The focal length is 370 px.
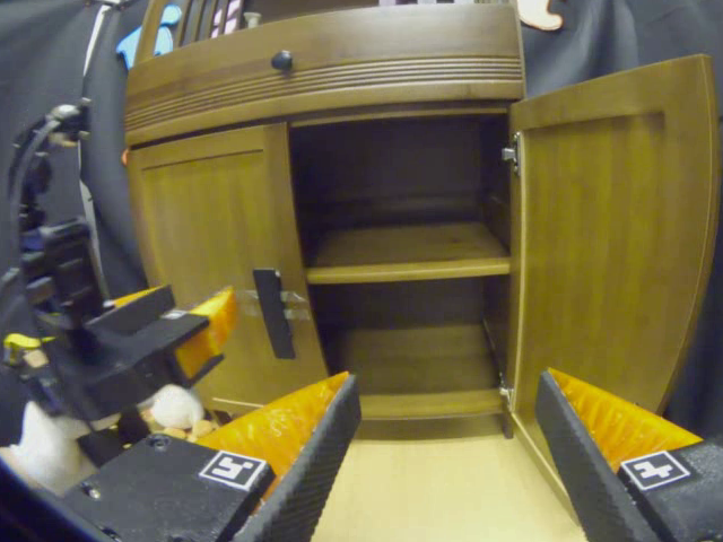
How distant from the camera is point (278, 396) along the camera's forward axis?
567 mm

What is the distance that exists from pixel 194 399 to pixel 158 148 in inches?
20.48

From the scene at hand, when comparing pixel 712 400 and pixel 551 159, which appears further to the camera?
pixel 712 400

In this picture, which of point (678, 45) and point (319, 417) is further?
point (678, 45)

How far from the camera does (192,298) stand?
514mm

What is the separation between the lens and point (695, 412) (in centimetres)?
68.8

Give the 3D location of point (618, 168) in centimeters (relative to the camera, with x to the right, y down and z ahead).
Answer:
(16.6, -7.5, 18.2)

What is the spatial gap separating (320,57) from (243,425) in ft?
1.426

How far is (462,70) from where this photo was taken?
345mm

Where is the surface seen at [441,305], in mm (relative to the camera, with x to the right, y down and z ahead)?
(193, 98, 865)

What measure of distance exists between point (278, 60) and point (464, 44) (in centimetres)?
22.7

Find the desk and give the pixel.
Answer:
[433, 524]

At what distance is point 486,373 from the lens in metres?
0.642

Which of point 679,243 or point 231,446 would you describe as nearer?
point 231,446

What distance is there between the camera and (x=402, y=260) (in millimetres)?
506

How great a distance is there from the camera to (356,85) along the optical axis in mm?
374

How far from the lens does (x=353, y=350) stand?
793 millimetres

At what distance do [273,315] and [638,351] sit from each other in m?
0.402
